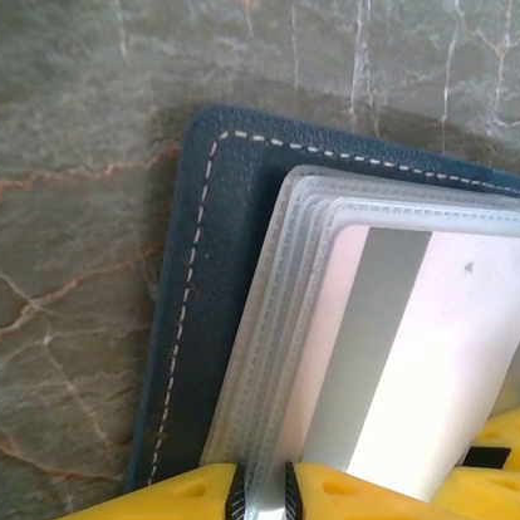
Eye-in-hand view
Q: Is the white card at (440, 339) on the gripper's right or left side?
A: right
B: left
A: A
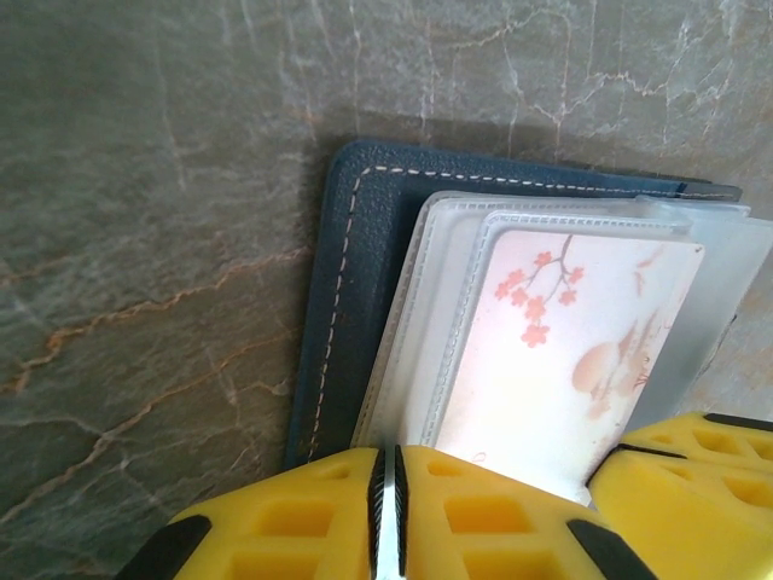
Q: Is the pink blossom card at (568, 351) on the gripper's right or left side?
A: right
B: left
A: A
